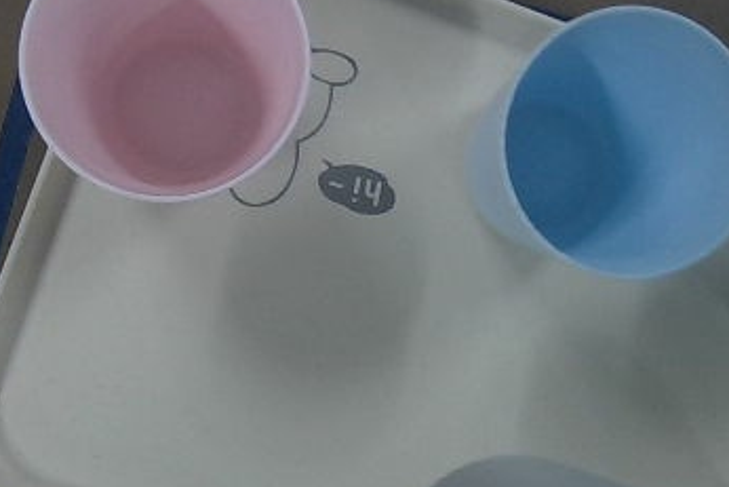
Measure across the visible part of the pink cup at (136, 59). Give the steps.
Actual size ≈ 7.8 cm
Edges: (20, 59), (308, 59)
Size in the image = 308 - 20 = 288 px
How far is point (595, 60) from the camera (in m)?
0.314
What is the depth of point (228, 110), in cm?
34.4
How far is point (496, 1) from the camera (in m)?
0.347
